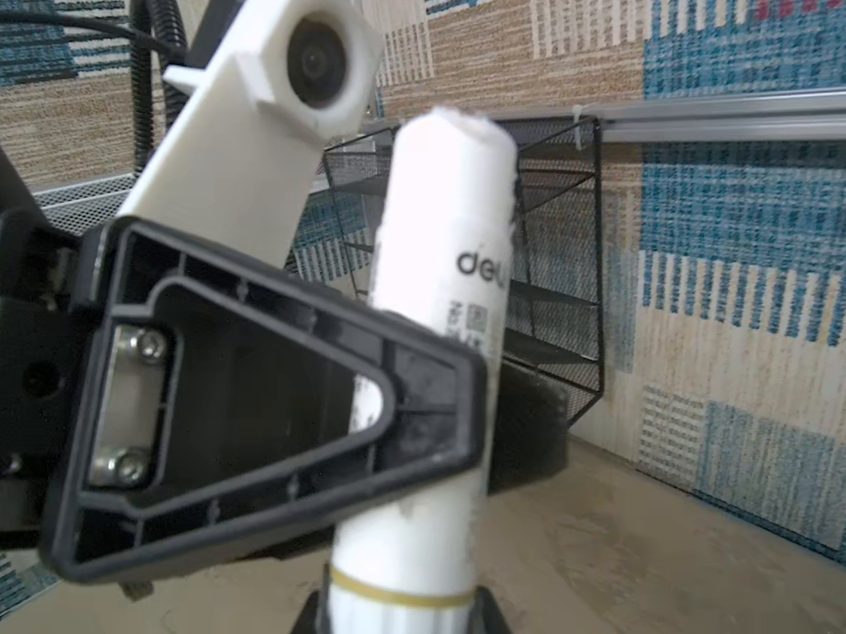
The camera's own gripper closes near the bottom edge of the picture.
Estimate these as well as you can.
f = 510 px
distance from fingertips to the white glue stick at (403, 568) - 0.024 m
